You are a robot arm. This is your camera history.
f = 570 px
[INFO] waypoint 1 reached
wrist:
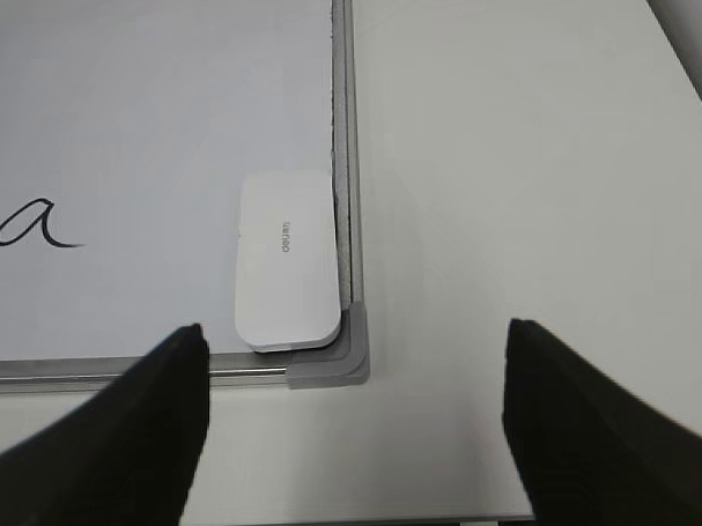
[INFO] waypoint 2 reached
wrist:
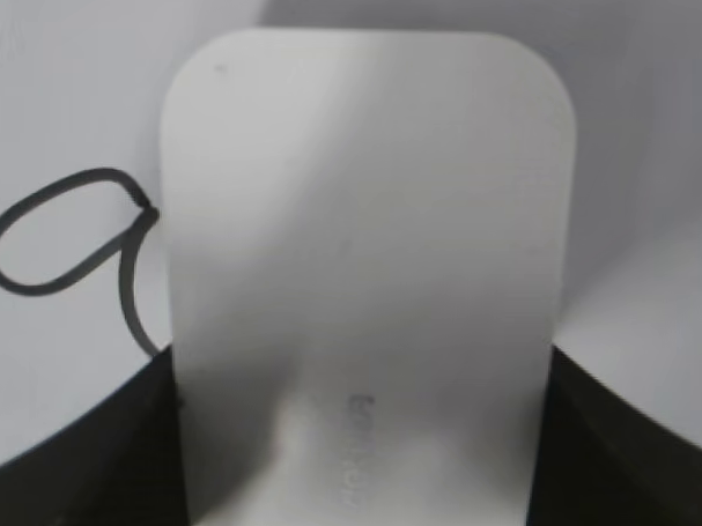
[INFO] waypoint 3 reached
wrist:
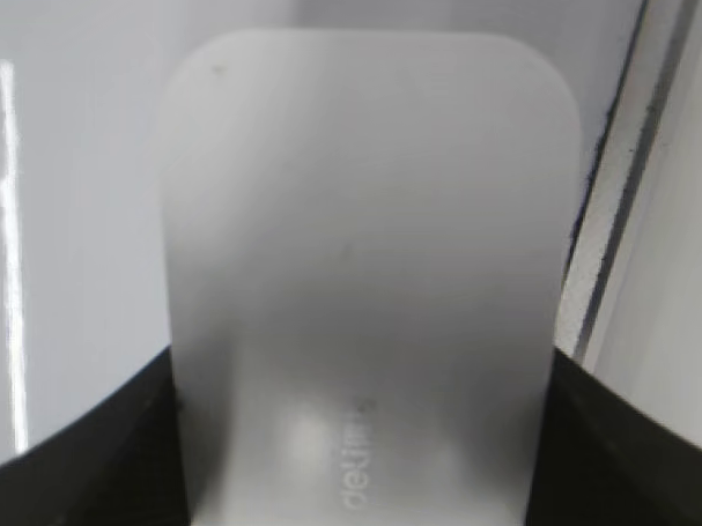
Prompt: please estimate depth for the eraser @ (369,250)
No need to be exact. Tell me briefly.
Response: 0.09 meters or so.

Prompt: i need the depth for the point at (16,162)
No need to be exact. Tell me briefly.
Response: About 0.19 meters.

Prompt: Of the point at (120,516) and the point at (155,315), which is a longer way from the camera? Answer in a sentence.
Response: The point at (155,315) is deeper.

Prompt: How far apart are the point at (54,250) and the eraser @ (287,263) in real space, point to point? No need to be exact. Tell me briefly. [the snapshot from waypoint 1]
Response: ~0.16 meters

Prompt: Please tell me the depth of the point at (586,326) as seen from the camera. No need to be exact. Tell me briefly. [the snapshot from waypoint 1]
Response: Estimated at 0.31 meters.

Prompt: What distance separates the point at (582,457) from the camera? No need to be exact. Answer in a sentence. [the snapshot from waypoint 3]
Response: That's 0.08 meters.

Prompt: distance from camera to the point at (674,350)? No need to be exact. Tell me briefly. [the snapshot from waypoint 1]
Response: About 0.30 meters.

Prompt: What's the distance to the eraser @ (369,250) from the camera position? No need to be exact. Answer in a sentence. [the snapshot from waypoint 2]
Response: The camera is 0.09 meters from the eraser @ (369,250).

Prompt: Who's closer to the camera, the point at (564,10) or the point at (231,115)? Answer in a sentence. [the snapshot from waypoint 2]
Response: The point at (231,115) sits closer.

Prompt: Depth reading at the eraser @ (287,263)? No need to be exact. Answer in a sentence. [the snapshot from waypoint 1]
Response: It's about 0.31 meters away.

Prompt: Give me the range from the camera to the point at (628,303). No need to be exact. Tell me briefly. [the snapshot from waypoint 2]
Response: Close to 0.14 meters.

